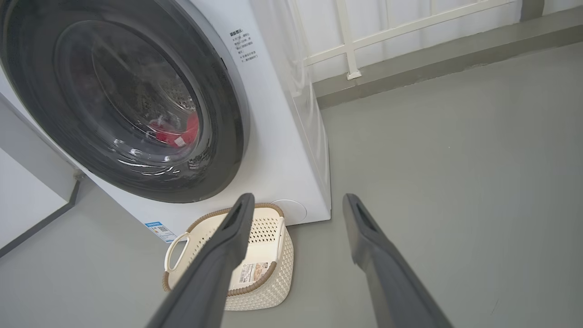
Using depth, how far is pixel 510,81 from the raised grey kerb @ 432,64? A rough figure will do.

12 inches

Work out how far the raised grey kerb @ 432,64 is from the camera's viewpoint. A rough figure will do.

40 inches

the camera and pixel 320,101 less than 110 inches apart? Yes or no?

yes

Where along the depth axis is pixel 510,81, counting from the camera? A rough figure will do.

33 inches

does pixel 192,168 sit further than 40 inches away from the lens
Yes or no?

no

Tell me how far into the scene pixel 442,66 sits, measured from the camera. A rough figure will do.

40 inches

